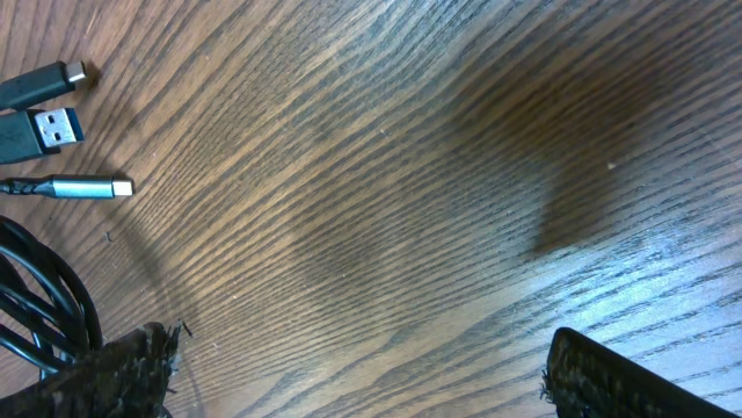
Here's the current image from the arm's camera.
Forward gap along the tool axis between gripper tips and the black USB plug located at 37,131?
~8.7 centimeters

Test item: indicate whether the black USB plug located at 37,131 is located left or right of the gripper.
left

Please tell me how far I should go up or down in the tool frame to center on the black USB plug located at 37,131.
3.4 centimeters up

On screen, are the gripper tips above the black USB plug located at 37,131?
no

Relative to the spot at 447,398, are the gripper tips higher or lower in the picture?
higher

